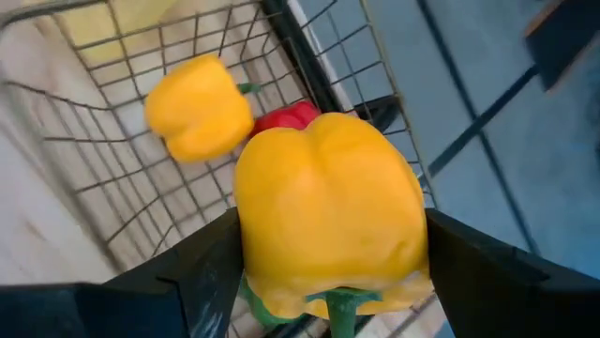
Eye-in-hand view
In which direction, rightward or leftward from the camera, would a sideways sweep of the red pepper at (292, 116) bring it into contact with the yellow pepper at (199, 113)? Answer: leftward
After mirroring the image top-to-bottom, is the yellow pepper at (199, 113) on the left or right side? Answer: left
